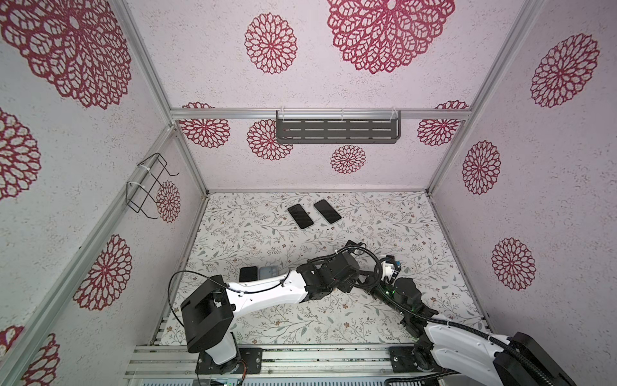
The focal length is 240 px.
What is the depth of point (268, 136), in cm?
103.9
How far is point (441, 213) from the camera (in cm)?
121.3
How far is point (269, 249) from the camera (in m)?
1.019
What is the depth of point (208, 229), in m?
1.083
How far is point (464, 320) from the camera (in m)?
0.844
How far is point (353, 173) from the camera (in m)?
1.217
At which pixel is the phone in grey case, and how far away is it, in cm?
(302, 219), 111.9 cm
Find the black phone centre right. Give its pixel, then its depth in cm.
(327, 210), 114.6 cm
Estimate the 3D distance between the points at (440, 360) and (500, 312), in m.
0.403
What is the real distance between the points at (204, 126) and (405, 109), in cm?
82.1
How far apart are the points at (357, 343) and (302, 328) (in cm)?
18.8
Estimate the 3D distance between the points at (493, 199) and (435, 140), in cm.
34.9
